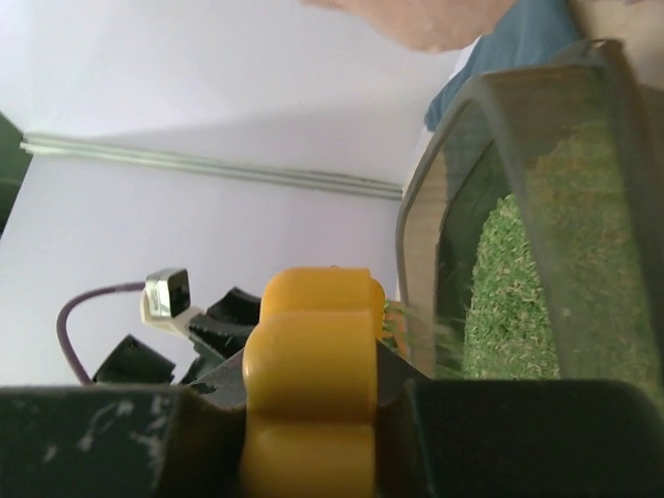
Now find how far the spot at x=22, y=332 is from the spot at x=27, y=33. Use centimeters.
59.6 centimeters.
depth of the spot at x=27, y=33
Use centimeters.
67.9 centimeters.
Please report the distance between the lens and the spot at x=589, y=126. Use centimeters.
18.4 centimeters.
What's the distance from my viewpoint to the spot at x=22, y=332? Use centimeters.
87.0 centimeters.
